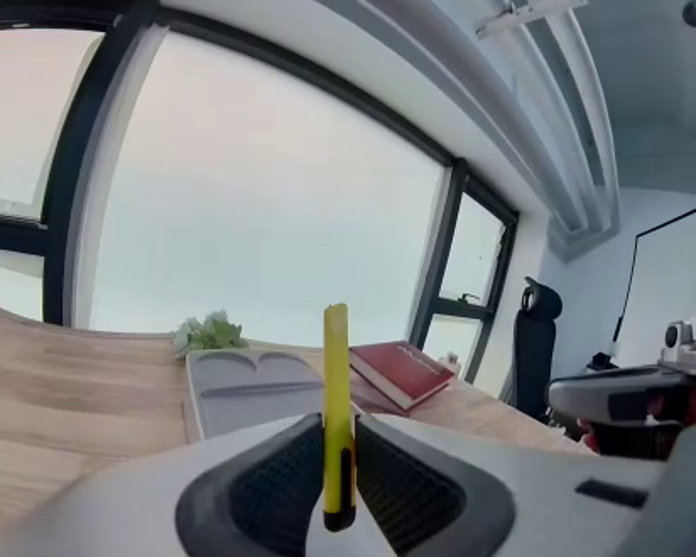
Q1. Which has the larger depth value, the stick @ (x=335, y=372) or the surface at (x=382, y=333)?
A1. The surface at (x=382, y=333)

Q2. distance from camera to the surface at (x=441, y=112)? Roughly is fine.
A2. Roughly 99 cm

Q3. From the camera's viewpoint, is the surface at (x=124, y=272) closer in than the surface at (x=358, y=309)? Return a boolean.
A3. True

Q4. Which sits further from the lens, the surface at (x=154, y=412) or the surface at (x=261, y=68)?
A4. The surface at (x=261, y=68)

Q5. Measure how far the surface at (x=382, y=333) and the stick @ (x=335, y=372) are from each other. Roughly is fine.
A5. Roughly 128 cm

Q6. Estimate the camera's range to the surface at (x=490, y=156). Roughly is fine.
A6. Roughly 121 cm

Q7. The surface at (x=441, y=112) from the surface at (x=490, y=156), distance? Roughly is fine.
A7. Roughly 42 cm

